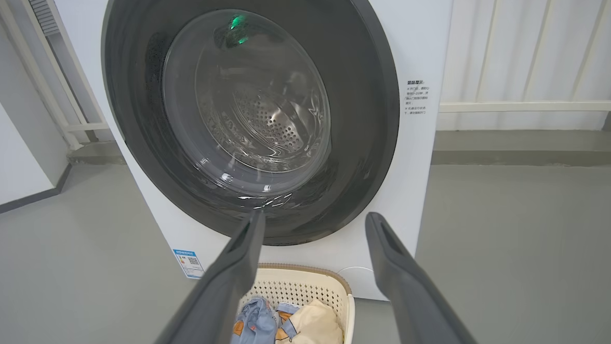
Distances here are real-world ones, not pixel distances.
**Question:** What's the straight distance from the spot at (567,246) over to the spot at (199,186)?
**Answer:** about 919 mm

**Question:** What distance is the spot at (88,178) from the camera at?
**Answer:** about 1352 mm

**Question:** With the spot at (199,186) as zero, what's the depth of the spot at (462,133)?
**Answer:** about 705 mm

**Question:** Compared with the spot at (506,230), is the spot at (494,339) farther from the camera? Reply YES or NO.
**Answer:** NO

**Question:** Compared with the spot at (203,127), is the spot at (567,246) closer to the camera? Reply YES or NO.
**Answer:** NO

